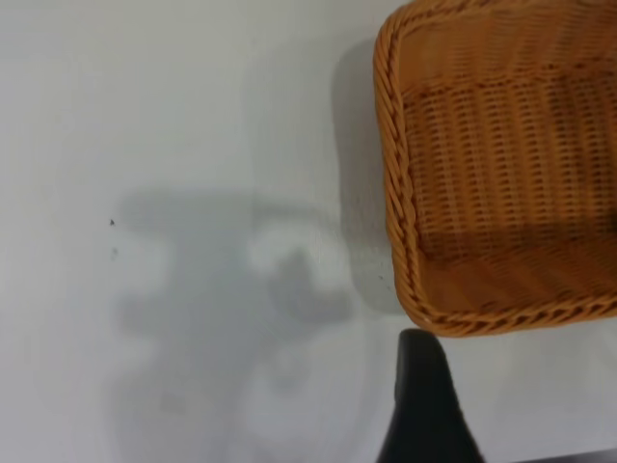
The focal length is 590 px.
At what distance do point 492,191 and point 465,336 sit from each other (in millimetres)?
129

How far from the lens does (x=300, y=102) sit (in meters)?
0.424

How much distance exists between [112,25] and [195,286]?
188mm

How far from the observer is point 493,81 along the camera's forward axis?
0.428 metres

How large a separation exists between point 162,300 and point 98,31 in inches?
7.43

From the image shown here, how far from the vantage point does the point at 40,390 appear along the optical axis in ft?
1.322

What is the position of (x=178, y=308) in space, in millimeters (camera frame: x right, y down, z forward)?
(-95, 49, 415)

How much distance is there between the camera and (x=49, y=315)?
40.3 centimetres

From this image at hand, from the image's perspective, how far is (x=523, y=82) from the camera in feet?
1.418

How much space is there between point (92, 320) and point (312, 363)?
0.156 m

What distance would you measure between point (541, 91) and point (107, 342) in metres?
0.357

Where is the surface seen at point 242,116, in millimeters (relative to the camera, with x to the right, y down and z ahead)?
(-51, -87, 418)

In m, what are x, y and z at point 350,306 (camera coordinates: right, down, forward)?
(0.026, 0.050, 0.431)

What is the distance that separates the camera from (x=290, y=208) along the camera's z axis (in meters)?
0.424

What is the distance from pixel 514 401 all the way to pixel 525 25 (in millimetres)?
268

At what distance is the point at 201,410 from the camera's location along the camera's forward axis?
0.417m

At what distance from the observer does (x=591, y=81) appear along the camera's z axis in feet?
1.439

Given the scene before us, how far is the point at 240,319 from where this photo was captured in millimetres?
420
